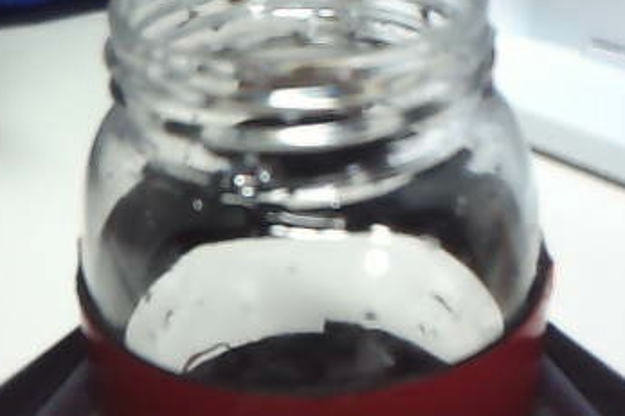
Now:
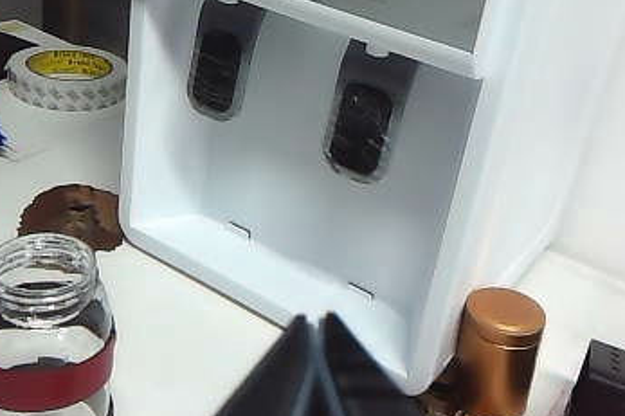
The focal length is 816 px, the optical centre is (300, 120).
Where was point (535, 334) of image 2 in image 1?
out of view
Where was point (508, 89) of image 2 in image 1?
out of view
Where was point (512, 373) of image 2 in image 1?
out of view
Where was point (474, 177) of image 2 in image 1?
out of view
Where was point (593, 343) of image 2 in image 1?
out of view
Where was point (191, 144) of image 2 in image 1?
out of view
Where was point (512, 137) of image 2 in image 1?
out of view
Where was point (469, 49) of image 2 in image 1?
out of view
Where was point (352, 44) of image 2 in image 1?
out of view
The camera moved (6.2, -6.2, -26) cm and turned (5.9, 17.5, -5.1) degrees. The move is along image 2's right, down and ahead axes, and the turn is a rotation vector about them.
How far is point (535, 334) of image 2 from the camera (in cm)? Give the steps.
Match in image 1: out of view, so can't triangulate
Depth ≈ 45.9 cm
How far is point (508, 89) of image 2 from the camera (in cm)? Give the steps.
Match in image 1: out of view, so can't triangulate
Depth ≈ 40.6 cm
